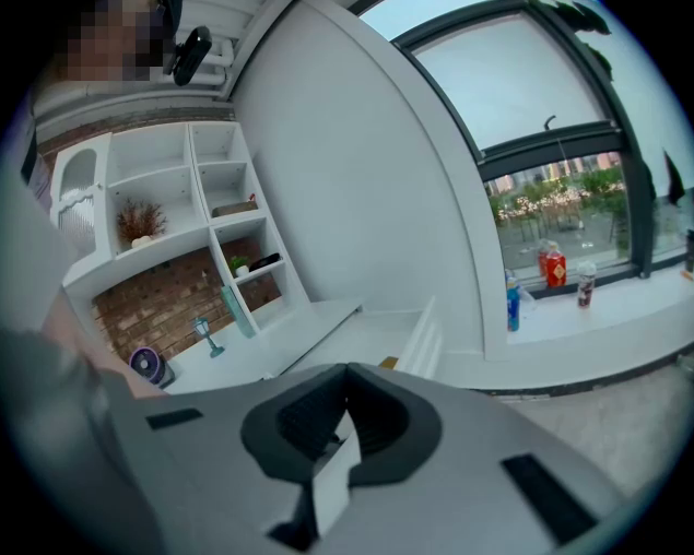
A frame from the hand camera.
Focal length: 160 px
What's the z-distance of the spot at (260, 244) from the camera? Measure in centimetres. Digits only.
86.3
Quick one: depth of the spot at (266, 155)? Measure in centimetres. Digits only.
77.3
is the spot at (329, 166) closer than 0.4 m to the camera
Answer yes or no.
No.
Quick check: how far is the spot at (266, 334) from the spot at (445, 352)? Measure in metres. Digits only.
0.785
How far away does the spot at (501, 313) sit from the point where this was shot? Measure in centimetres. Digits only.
44.9
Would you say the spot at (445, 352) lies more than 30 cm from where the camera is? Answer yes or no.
Yes.
